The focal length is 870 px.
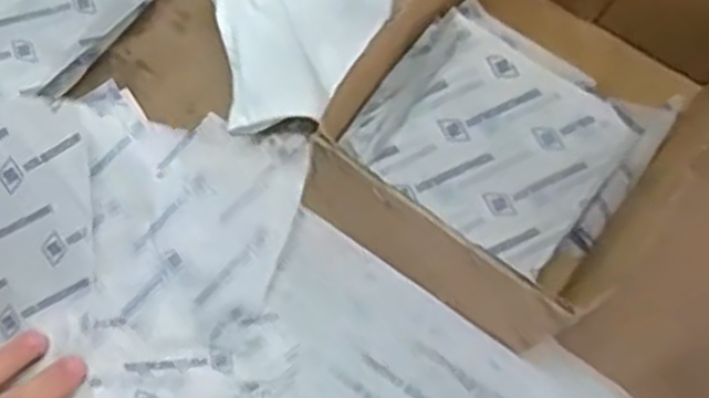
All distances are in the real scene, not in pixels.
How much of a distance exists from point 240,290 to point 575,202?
0.180 metres

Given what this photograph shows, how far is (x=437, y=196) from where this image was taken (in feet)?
1.536

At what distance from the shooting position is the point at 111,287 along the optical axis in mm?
461

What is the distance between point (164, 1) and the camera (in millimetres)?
542

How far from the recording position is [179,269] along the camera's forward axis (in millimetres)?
469

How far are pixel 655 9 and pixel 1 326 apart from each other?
1.309 ft

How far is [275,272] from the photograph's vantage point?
1.579 feet

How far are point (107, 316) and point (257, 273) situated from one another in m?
0.085

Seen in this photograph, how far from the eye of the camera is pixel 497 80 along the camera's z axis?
1.623 feet

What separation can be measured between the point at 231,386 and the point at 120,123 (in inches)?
6.35

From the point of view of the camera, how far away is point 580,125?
1.620 ft

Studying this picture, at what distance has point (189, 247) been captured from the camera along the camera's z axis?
472 mm

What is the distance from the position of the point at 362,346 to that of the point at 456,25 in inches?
7.20

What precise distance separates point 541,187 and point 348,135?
10.3 cm

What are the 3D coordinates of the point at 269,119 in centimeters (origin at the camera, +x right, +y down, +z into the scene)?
(-5.1, -4.5, 50.5)

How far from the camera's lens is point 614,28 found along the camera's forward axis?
555 mm

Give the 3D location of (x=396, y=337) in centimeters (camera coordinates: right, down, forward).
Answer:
(2.1, 7.6, 48.3)

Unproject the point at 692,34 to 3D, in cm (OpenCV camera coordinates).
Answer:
(17.8, -8.7, 52.1)
